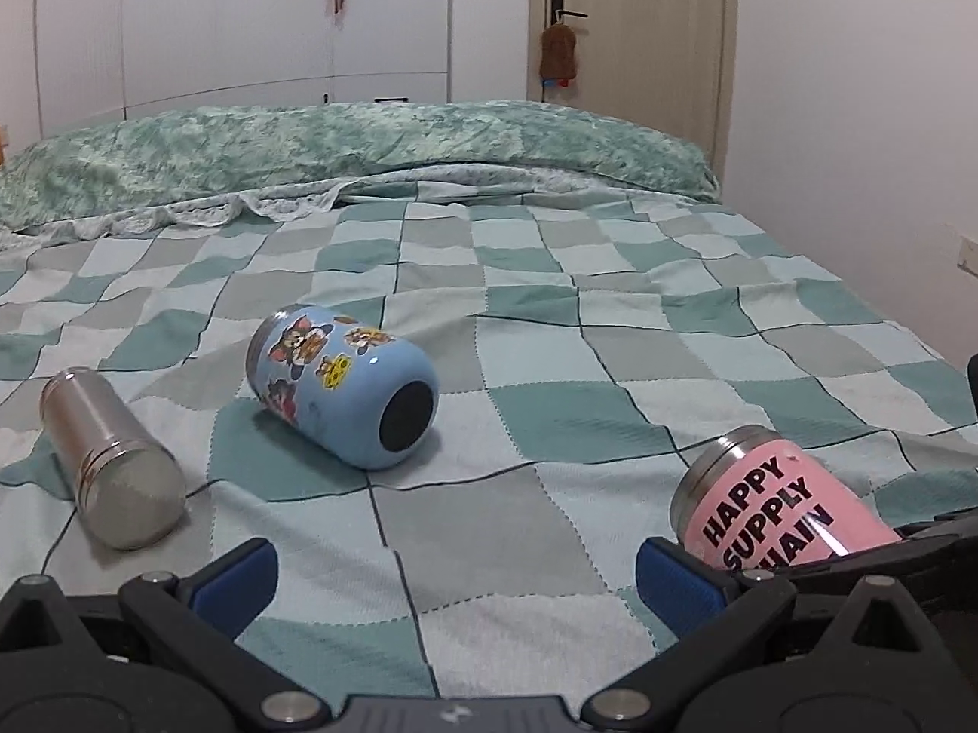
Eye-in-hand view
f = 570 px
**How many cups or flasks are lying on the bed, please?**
Three cups or flasks

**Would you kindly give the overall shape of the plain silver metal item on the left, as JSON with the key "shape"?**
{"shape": "cylinder"}

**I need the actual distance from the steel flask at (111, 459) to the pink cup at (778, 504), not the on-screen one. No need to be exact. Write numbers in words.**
Three hundred ten millimetres

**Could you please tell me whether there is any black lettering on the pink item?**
Yes, the pink item has black lettering on it.

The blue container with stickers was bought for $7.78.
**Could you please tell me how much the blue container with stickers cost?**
$7.78

